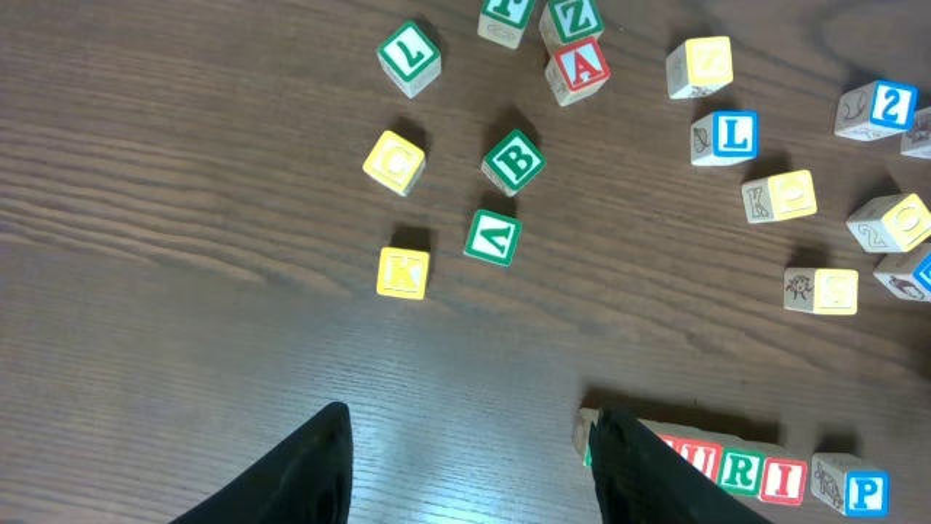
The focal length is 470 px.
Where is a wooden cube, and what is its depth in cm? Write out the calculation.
Location: (700, 64)
Edges: (696, 38), (701, 96)
Size in pixels = sqrt((701 - 696)**2 + (96 - 38)**2) = 58 px
True size ~ 3.7 cm
Depth = focal length * true size / size in pixels = 470 * 3.7 / 58 = 30.0 cm
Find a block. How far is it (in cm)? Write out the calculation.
Location: (877, 106)
Edges: (876, 82), (876, 139)
Size in pixels = 139 - 82 = 57 px
True size ~ 3.8 cm
Depth = focal length * true size / size in pixels = 470 * 3.8 / 57 = 31.3 cm
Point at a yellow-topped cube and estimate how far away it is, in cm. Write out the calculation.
Location: (396, 162)
Edges: (374, 149), (418, 177)
Size in pixels = sqrt((418 - 374)**2 + (177 - 149)**2) = 52 px
True size ~ 3.3 cm
Depth = focal length * true size / size in pixels = 470 * 3.3 / 52 = 29.8 cm
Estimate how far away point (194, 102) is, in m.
0.322
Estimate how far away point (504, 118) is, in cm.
33.1
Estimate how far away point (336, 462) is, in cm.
8.4
